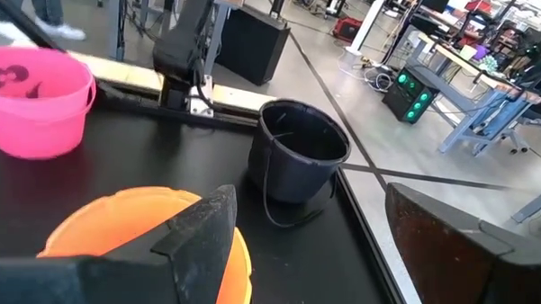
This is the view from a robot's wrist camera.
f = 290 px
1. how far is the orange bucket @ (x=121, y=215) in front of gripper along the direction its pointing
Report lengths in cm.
~15.6cm
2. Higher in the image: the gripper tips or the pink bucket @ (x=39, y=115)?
The pink bucket @ (x=39, y=115)
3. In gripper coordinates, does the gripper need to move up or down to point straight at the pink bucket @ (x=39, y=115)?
Down
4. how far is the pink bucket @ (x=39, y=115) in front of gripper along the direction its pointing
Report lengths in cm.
~27.5cm
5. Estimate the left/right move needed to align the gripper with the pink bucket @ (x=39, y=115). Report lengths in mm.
326mm to the left
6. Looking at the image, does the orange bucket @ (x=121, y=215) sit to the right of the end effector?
No
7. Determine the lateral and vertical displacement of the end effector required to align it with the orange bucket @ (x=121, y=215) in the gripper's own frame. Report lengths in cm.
17.1cm to the left / 11.2cm down
